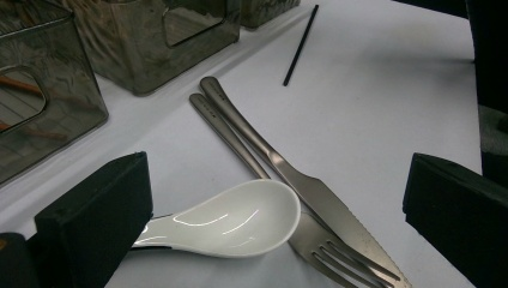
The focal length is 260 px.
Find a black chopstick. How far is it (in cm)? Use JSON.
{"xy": [286, 81], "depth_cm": 25.9}
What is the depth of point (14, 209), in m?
0.145
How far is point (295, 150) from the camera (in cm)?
19.8
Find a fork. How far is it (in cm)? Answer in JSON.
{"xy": [333, 258], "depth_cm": 14.0}
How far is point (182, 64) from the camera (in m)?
0.241
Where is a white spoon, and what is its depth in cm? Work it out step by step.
Location: (240, 225)
Endpoints: (206, 200), (229, 257)
Span in pixels = sqrt((229 - 206)**2 + (257 - 200)**2) = 61 px
Real span ~ 3.4 cm
Distance from the camera = focal length * real span / span in pixels = 260 * 3.4 / 61 = 14.5 cm
